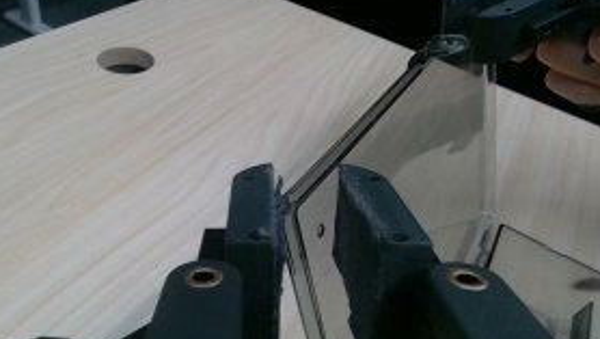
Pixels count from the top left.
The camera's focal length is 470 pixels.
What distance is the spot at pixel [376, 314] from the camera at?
3.0 in
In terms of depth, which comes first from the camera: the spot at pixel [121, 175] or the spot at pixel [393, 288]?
the spot at pixel [393, 288]
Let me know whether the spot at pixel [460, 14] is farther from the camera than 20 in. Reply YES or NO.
NO
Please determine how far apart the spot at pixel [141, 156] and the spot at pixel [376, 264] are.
10.8 in
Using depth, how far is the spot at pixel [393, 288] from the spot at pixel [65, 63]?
15.5 in
